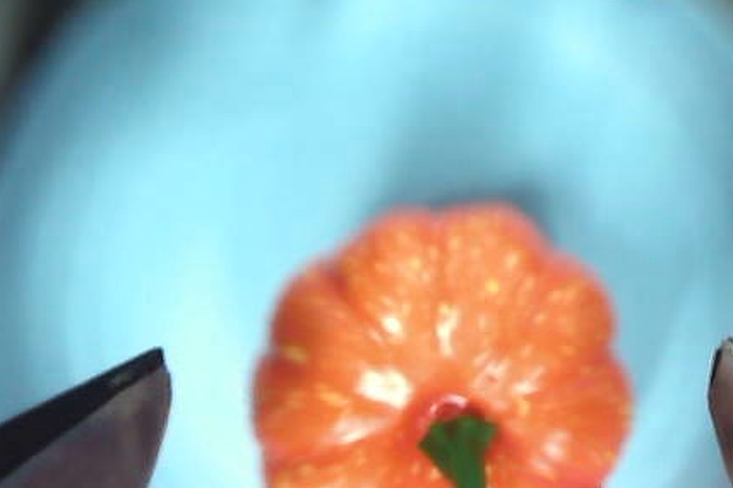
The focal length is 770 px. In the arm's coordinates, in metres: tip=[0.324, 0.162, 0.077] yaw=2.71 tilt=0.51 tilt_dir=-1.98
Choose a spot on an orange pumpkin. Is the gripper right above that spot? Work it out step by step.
Orange pumpkin: pixel (446, 396)
Spot straight below the gripper: (443, 367)
Offset right in the picture ≈ 0.000 m
Offset up in the picture ≈ -0.005 m
Picture right, in the arm's axes = (cos(yaw), sin(yaw)) = (cos(2.71), sin(2.71)) = (-0.908, 0.418)
Picture up, in the arm's axes = (-sin(yaw), cos(yaw)) = (-0.418, -0.908)
Move = offset right × picture right + offset up × picture up = 0.000 × (-0.908, 0.418) + (-0.005) × (-0.418, -0.908) = (0.002, 0.005) m
Target = tip + move = (0.324, 0.162) + (0.002, 0.005) = (0.326, 0.167) m
Length of the move = √(0.002² + 0.005²) = 0.005 m
Lined up (within 0.02 m)? 0.005 < 0.02, so yes
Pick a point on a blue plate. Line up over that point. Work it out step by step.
Blue plate: pixel (396, 35)
Spot straight below the gripper: (443, 367)
Offset right in the picture ≈ -0.014 m
Offset up in the picture ≈ 0.083 m
Picture right, in the arm's axes = (cos(yaw), sin(yaw)) = (cos(2.71), sin(2.71)) = (-0.908, 0.418)
Picture up, in the arm's axes = (-sin(yaw), cos(yaw)) = (-0.418, -0.908)
Move = offset right × picture right + offset up × picture up = -0.014 × (-0.908, 0.418) + 0.083 × (-0.418, -0.908) = (-0.022, -0.081) m
Target = tip + move = (0.324, 0.162) + (-0.022, -0.081) = (0.302, 0.081) m
Length of the move = √((-0.022)² + (-0.081)²) = 0.084 m
Lined up before the move (within 0.02 m)? 0.084 ≥ 0.02, so no
